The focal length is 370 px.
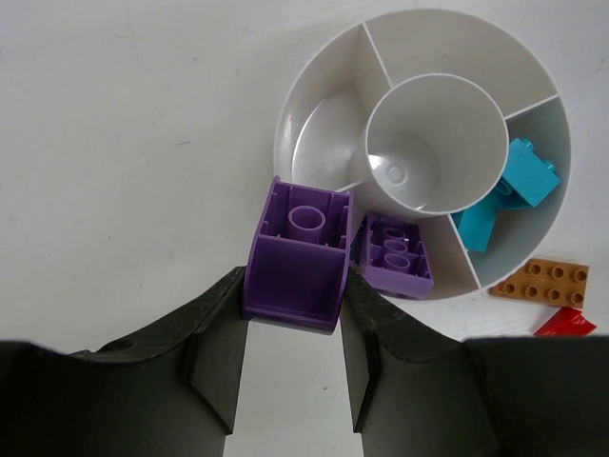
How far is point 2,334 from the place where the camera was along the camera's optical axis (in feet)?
0.966

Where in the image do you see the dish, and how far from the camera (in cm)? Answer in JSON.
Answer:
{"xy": [457, 43], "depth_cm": 19.5}

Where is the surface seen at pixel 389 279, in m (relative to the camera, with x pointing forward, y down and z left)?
(0.178, 0.022, -0.039)

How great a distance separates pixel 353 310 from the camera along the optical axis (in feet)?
0.329

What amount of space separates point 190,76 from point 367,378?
276mm

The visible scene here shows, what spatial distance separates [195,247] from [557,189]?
23.6 centimetres

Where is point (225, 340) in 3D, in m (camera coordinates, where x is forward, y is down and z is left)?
(0.103, 0.030, 0.023)

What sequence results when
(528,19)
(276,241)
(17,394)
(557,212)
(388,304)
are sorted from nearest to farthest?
(17,394) < (388,304) < (276,241) < (557,212) < (528,19)

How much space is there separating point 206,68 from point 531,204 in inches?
9.50

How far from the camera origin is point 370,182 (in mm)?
168

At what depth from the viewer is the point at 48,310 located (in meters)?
0.292

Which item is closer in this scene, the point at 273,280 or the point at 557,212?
the point at 273,280

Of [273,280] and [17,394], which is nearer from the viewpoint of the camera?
[17,394]

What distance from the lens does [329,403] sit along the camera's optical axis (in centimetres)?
28.2

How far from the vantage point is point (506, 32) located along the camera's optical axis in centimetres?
18.1

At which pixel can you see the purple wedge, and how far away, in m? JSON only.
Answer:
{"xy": [297, 276], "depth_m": 0.126}

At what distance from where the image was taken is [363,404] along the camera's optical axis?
0.275ft

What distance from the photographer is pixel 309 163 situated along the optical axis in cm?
27.1

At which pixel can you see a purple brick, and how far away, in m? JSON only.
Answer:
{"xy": [299, 248], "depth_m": 0.123}

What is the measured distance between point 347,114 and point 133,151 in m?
0.167
